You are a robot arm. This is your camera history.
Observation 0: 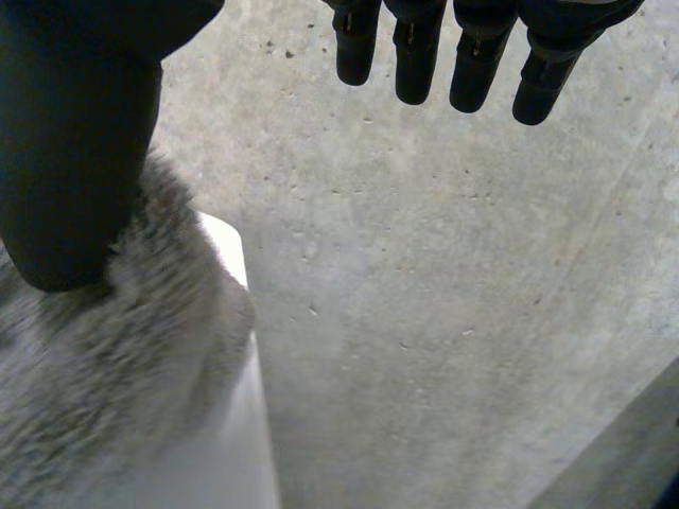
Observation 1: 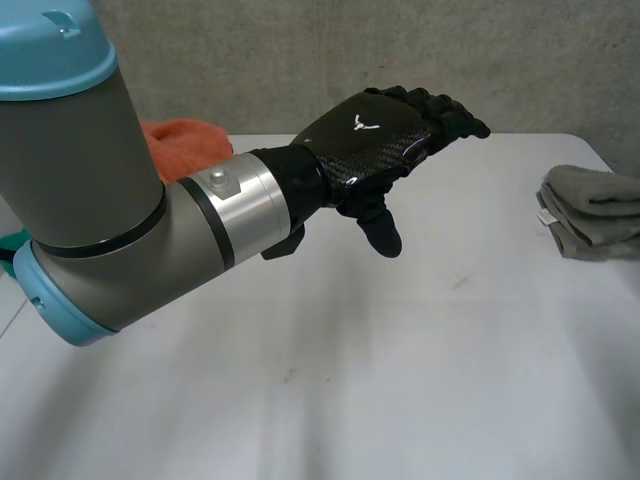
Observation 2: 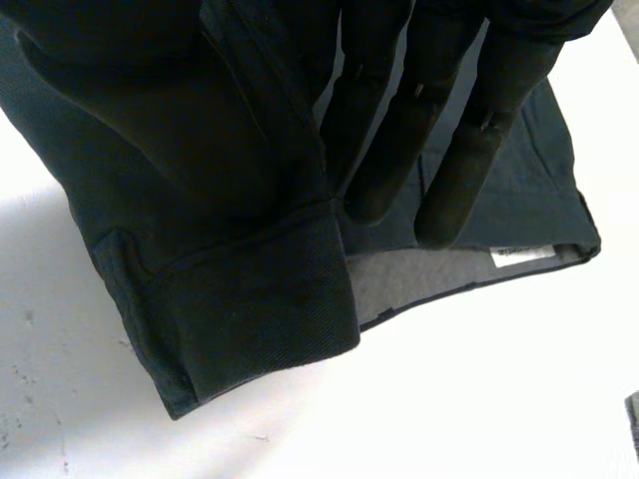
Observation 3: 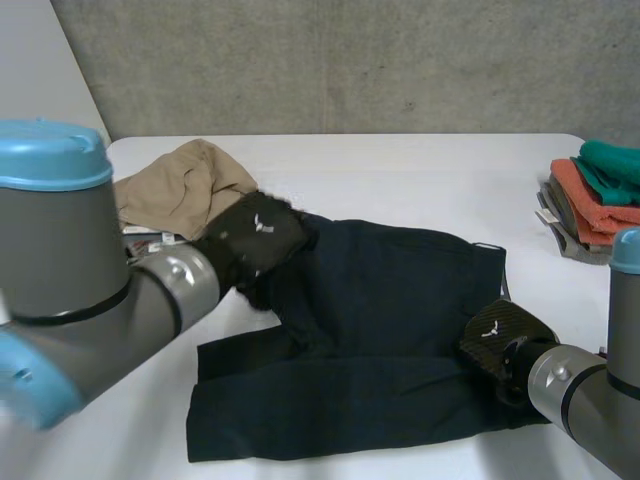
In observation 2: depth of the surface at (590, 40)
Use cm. It's about 48.7 centimetres away.
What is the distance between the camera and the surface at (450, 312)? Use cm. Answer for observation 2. Depth: 22.6 centimetres.
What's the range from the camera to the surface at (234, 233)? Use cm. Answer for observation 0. The surface at (234, 233) sits about 48.4 centimetres away.
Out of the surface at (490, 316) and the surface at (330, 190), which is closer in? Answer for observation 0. The surface at (330, 190) is closer to the camera.
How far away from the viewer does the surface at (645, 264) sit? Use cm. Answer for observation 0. Approximately 73.1 centimetres.
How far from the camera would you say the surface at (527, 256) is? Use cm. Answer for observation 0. 66.0 centimetres.
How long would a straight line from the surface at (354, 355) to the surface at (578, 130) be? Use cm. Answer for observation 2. About 35.1 centimetres, straight-line.
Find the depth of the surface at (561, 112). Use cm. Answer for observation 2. 36.9 centimetres from the camera.
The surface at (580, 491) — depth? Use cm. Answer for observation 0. Looks like 94.8 centimetres.
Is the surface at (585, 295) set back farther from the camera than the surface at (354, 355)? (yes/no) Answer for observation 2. yes
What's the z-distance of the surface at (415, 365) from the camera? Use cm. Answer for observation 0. 68.5 centimetres or so.
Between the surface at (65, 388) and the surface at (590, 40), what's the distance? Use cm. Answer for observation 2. Around 63.0 centimetres, point to point.
